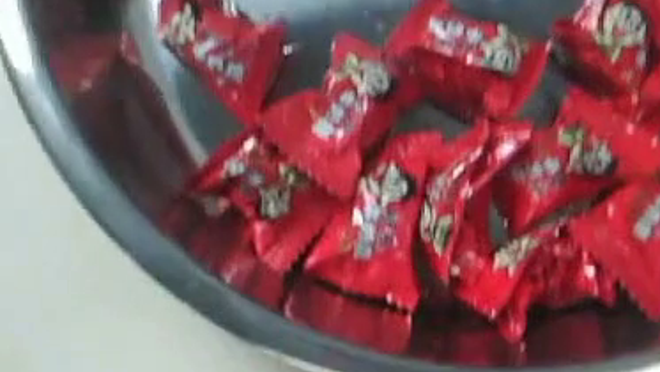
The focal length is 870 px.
1. Is the red candy at (478, 69) more than 0.04 m wide, edge to edge?
no
2. What would the red candy at (478, 69) measure tip to tip? Tell me briefly.
Roughly 0.036 m at its longest.
3. Camera-to-red candy at (478, 69) range? Answer in a sentence.
It's roughly 0.203 m from the lens.
